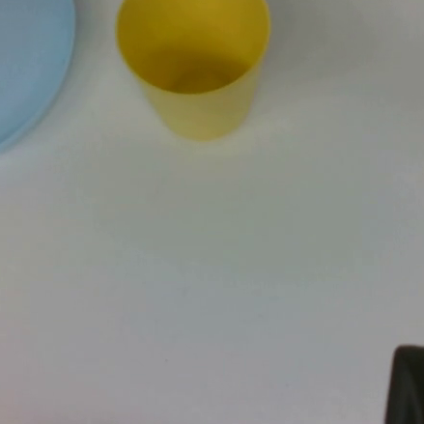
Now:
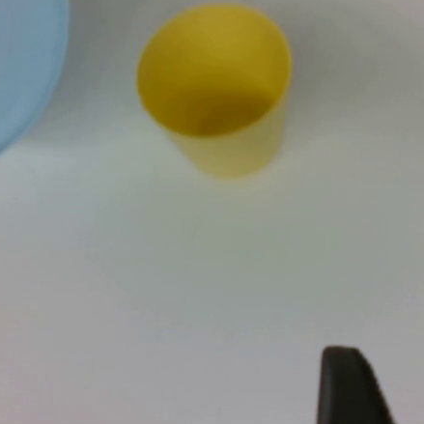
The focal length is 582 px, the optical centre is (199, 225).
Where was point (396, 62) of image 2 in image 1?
[369, 43]
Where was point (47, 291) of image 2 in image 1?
[5, 232]
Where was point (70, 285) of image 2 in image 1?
[28, 228]
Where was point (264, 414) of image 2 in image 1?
[208, 367]
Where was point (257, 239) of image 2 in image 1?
[218, 201]
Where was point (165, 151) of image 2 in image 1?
[136, 105]
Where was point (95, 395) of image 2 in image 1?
[45, 337]
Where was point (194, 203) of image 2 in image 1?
[161, 160]
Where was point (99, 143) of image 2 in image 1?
[71, 90]
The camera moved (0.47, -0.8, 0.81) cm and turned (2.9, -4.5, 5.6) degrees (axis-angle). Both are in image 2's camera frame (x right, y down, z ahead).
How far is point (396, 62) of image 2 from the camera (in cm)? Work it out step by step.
Same point in image 1: (369, 43)
Lens distortion: small
Corrected for the turn = (369, 43) rotated by (-2.9, 4.5, -5.6) degrees = (399, 53)
Parallax in y = 53 - 62 = -9 px, too small to triangulate
Depth ≈ 37.4 cm
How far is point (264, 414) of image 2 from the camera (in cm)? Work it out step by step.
Same point in image 1: (208, 367)
Lens distortion: small
Corrected for the turn = (208, 367) rotated by (-2.9, 4.5, -5.6) degrees = (270, 396)
Parallax in y = 396 - 414 = -18 px
Pixels from centre = 396 - 225 = 171 px
Depth = (focal length · move down - pixels from centre · move ahead) / parallax = (582 · (-0.8) - 171 · 0.81) / (-18) = (-465.6 - 138.51) / (-18) = -604.11 / (-18) = 33.6 cm
